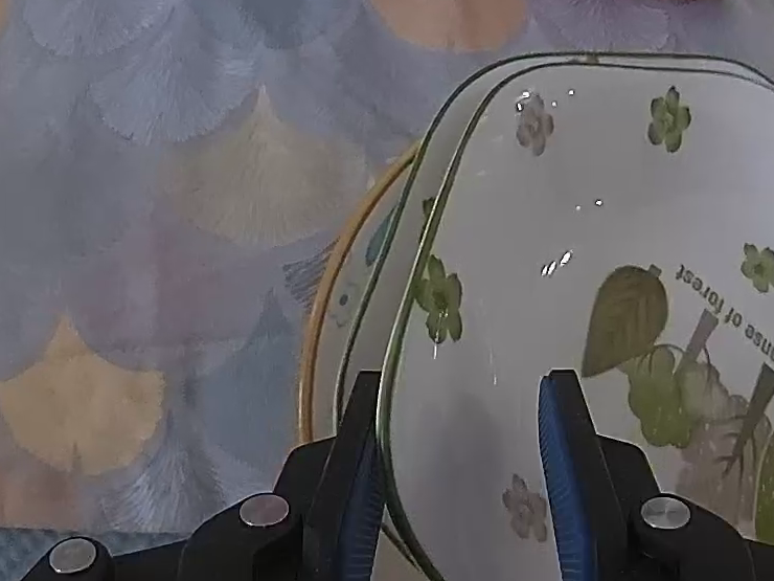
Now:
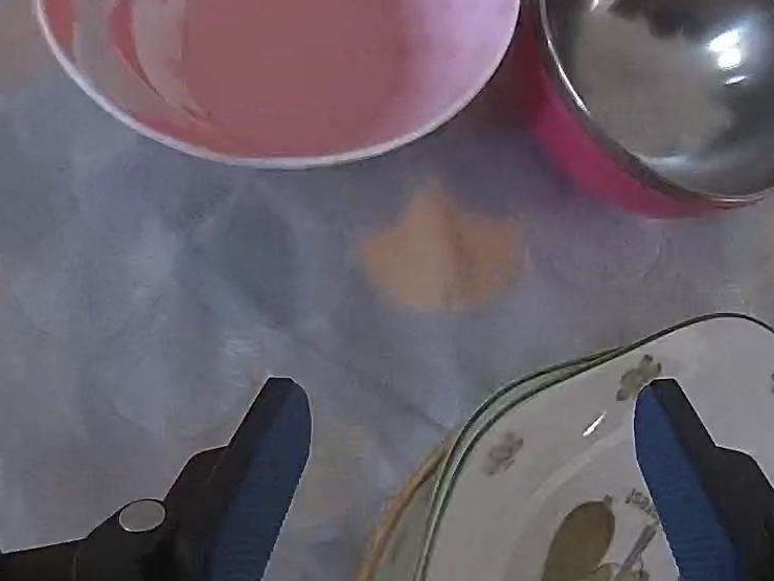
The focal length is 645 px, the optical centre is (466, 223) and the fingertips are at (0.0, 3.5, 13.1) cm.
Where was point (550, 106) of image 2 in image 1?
out of view
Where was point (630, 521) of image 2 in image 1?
[685, 301]
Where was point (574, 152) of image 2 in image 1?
out of view
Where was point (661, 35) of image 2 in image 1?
out of view
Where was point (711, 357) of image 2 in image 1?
[739, 120]
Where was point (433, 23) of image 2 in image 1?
out of view
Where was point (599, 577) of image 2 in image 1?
[659, 360]
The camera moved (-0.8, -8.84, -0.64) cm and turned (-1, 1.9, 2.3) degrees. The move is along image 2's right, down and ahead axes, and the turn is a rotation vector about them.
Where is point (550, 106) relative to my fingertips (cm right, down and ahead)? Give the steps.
In image 1: out of view, so can't triangulate
Estimated depth ≈ 19.0 cm
Right of the camera = (x - centre x) · depth / focal length = (550 - 466) · 19.0 / 645 = 2.5 cm
Down from the camera = (y - centre y) · depth / focal length = (106 - 223) · 19.0 / 645 = -3.4 cm
Offset = (right, down, depth) - fingertips = (2.5, -3.4, 19.0) - (0.0, 3.5, 13.1) = (2.5, -6.9, 5.9) cm
Between the fingers? no
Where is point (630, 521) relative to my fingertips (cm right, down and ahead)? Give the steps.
In image 1: (685, 301)
Lens distortion: too large to triangulate
Estimated depth ≈ 18.8 cm
Right of the camera ≈ 5.3 cm
Down from the camera ≈ 9.7 cm
Offset = (right, down, depth) - fingertips = (5.3, 9.7, 18.8) - (0.0, 3.5, 13.1) = (5.3, 6.2, 5.7) cm
Between the fingers? no
